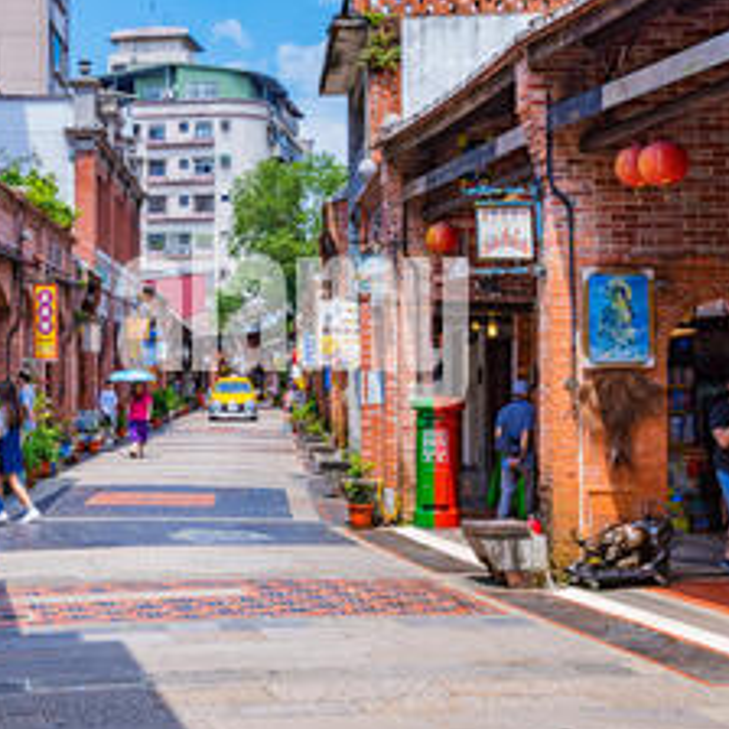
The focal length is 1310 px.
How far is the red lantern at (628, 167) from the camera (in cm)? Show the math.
Opposite edges: (630, 145), (633, 189)
Actual span ≈ 38.0 cm
Span in pixels = √((633 - 630)² + (189 - 145)²) = 44 px
Distance from the camera = focal length · actual span / span in pixels = 1310 · 38.0 / 44 = 1131.4 cm
